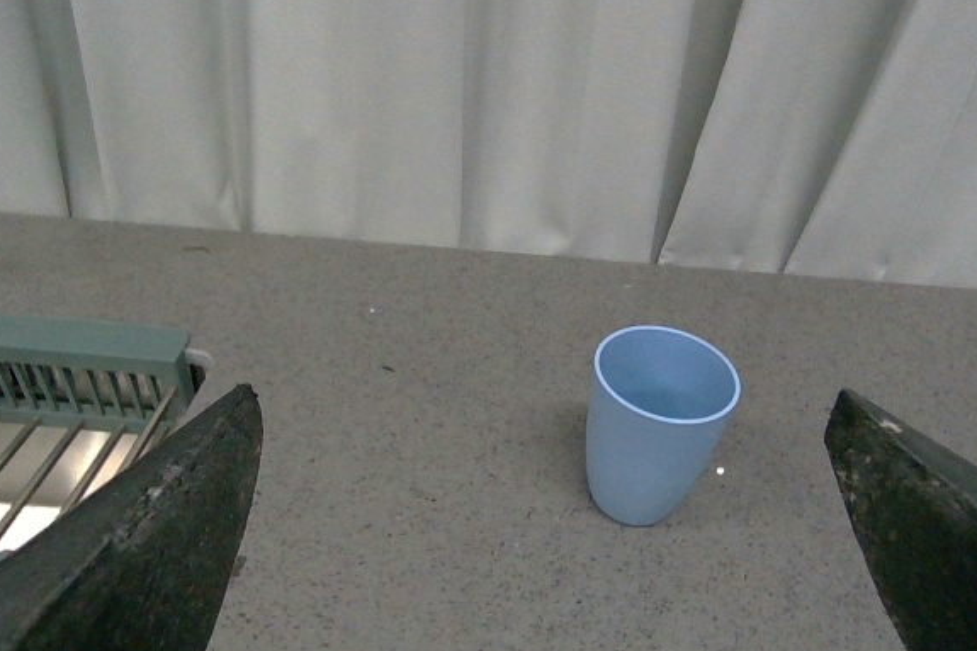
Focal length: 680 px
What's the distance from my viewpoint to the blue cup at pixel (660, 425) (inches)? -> Looks like 13.5 in.
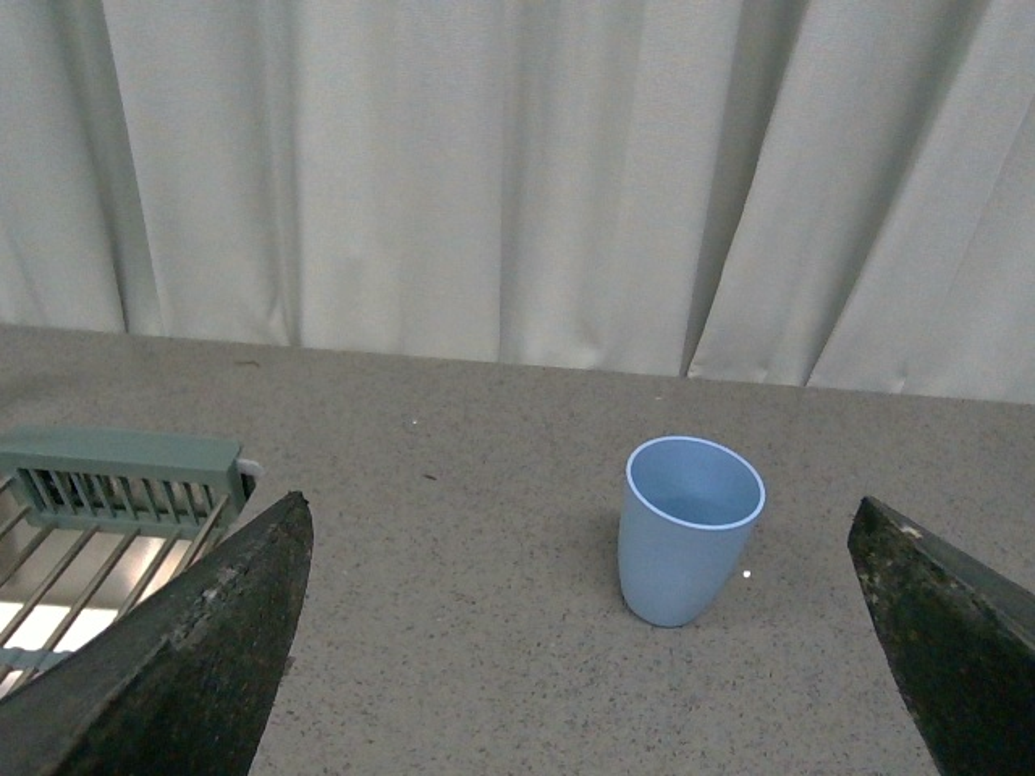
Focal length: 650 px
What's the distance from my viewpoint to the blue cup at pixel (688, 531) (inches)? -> Looks like 13.4 in.
